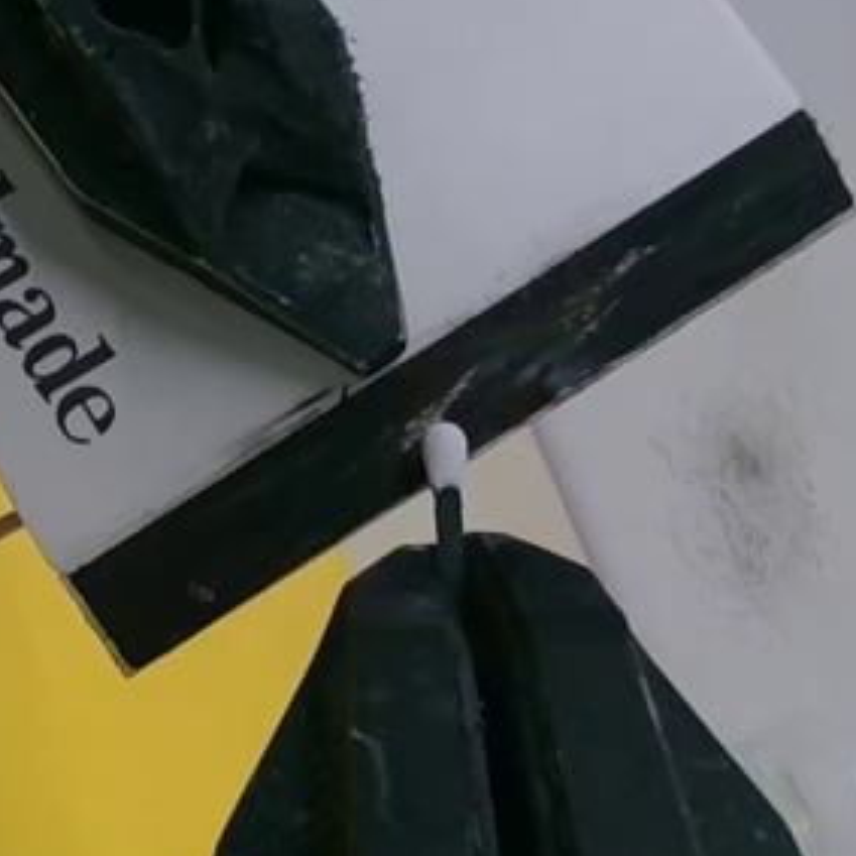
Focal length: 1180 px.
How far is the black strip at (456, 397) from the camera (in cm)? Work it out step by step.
True size ≈ 8.5 cm
Edges: (99, 624), (830, 161)
Size in the image = sqrt((830 - 99)^2 + (624 - 161)^2) = 865 px
Depth = focal length * true size / size in the image = 1180 * 8.5 / 865 = 11.6 cm
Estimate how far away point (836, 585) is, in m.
0.640
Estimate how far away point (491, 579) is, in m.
0.091
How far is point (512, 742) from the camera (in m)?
0.071
